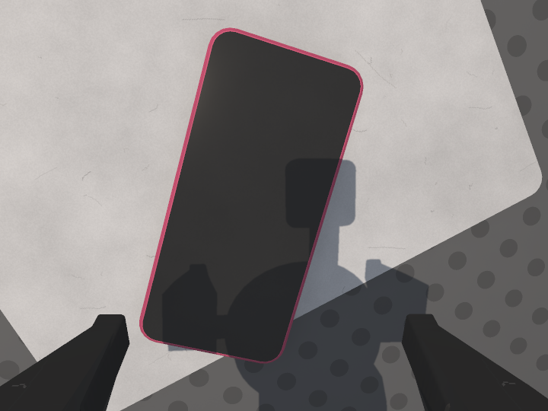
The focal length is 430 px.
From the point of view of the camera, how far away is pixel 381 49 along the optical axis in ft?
0.70

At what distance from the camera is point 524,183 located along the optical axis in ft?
0.78

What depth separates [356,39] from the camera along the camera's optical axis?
213mm

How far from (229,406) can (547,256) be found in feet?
0.66

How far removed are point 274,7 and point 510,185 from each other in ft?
0.52

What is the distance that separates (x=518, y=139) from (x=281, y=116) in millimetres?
131

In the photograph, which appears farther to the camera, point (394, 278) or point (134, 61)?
point (394, 278)

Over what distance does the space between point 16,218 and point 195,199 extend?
88 mm

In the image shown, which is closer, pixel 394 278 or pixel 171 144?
pixel 171 144

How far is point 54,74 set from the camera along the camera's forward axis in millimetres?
200

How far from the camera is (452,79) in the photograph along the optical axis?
0.22 metres

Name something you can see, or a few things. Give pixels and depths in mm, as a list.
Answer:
- phone (249, 196): 212 mm

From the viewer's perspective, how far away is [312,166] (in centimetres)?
21.3

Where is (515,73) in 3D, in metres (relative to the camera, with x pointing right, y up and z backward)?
(0.128, 0.070, -0.227)

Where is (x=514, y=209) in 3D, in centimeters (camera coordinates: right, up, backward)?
(13.5, -0.2, -24.1)

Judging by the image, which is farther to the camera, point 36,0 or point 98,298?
point 98,298

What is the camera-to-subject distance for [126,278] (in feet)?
0.72

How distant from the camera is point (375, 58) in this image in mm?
215
